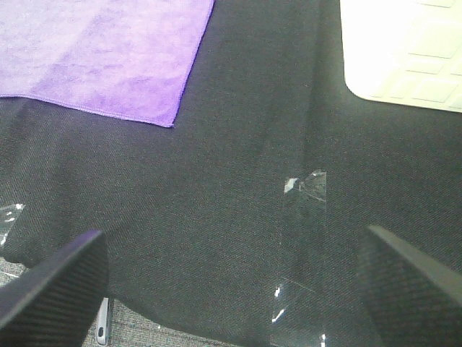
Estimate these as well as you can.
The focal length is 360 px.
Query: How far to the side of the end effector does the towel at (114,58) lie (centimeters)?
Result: Around 14.9 centimeters left.
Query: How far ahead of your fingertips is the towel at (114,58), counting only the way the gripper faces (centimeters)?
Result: Roughly 40.8 centimeters ahead of the tips.
